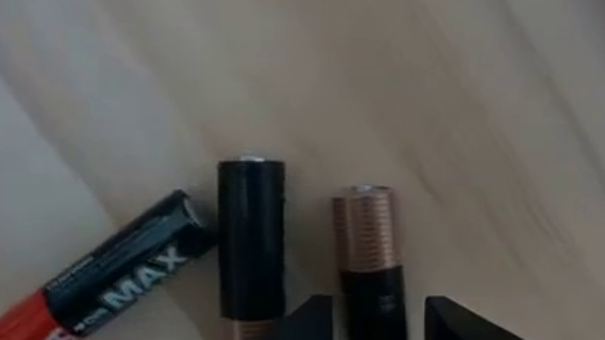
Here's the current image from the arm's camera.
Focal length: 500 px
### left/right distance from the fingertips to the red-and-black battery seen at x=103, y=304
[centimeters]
The side offset from the fingertips to the red-and-black battery seen at x=103, y=304 works out to 5.6 centimeters to the left.

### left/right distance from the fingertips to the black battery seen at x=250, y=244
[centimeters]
The side offset from the fingertips to the black battery seen at x=250, y=244 works out to 2.6 centimeters to the left.

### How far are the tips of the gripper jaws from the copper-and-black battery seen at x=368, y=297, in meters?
Right now, the copper-and-black battery seen at x=368, y=297 is 0.005 meters from the gripper tips.

